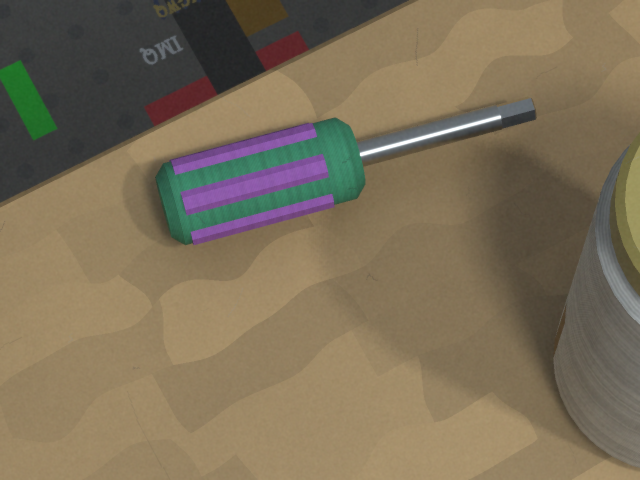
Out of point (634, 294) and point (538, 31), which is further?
point (538, 31)

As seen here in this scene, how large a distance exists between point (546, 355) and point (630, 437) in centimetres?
4.6

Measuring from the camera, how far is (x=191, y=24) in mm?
1645

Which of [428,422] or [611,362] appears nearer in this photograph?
[611,362]

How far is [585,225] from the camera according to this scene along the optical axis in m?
0.686

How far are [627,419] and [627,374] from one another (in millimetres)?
32

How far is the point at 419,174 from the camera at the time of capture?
2.266 feet

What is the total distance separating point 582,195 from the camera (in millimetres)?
689

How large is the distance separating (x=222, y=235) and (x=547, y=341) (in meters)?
0.092

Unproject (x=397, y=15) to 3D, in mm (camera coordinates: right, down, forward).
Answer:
(22, -63, 706)

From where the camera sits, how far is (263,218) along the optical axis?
0.669 meters

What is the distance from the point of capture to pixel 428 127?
2.225 feet

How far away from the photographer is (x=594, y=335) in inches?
23.53

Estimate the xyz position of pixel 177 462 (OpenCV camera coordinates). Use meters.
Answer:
(-0.038, 0.059, 0.664)

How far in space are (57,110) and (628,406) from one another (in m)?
1.048

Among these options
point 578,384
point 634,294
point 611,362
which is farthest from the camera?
point 578,384

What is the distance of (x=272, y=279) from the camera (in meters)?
0.681
